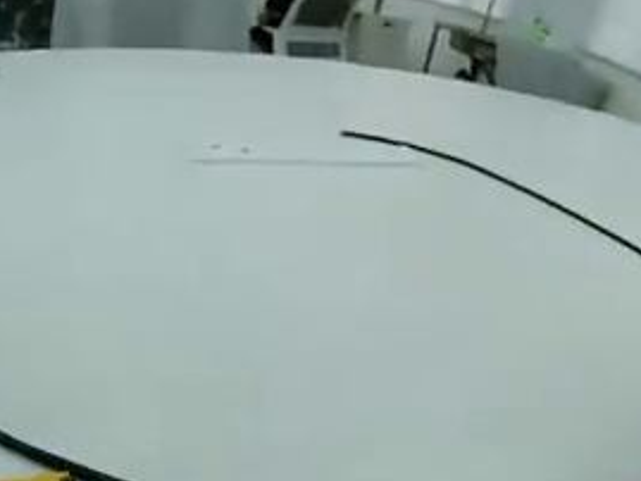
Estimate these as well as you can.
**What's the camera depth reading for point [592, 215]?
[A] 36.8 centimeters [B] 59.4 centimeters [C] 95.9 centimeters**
[B]

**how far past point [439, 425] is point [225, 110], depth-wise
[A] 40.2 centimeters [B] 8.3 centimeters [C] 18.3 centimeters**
[A]

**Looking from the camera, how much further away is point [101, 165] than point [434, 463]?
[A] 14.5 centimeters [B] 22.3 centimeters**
[B]

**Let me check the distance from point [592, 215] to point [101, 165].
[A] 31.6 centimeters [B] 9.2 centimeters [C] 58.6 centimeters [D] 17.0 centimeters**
[C]

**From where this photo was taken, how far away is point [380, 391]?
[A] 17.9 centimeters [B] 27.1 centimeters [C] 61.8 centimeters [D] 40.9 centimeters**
[B]

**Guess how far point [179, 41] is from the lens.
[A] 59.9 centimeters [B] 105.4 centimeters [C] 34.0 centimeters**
[B]

